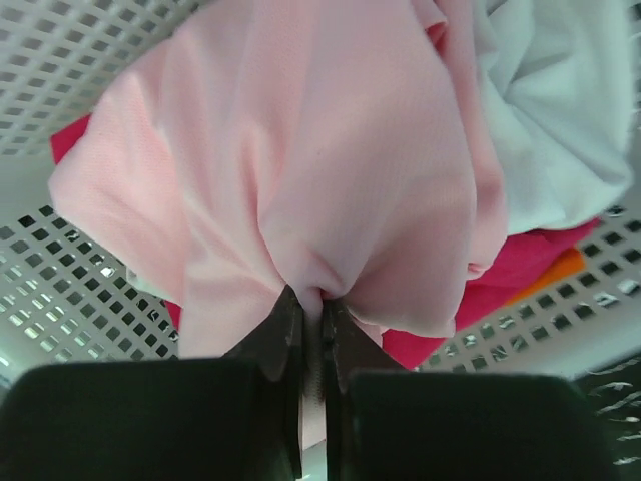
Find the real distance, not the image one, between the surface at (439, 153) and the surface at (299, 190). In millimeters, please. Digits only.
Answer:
45
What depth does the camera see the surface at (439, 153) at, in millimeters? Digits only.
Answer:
122
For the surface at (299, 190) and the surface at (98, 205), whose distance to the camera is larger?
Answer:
surface at (98, 205)
